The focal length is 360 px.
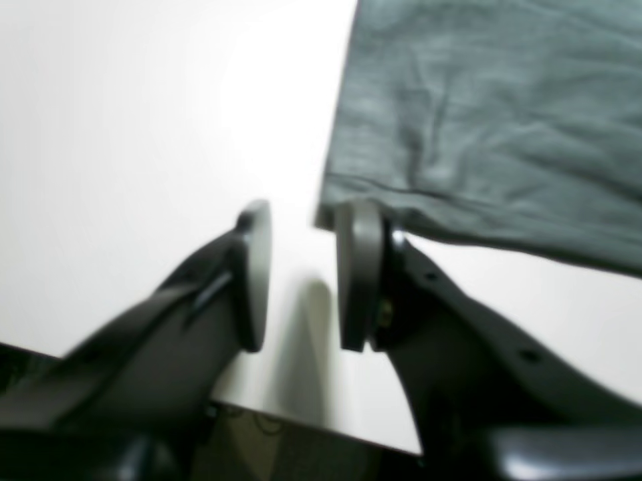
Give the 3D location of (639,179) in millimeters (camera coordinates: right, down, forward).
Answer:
(127, -24, 146)

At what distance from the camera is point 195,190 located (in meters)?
0.14

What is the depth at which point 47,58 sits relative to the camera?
0.472ft

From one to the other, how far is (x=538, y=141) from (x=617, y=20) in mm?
71

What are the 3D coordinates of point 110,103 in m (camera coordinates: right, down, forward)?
(-0.083, -0.054, 0.142)

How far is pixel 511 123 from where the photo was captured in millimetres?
147

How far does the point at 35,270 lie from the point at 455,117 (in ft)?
0.56

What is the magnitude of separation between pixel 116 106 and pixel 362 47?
0.10m

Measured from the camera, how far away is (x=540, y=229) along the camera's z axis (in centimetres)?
14.0

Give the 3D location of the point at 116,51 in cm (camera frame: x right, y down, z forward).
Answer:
(-8.3, -7.7, 14.6)

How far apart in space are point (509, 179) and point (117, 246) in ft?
0.49

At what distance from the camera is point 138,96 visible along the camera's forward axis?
0.14m

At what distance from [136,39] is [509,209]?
16.4 centimetres

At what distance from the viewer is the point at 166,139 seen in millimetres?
141

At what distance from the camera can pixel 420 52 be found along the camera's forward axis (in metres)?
0.15

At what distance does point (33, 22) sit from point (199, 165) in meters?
0.10

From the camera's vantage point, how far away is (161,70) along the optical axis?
0.15 meters

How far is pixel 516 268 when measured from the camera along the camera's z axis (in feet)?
0.46
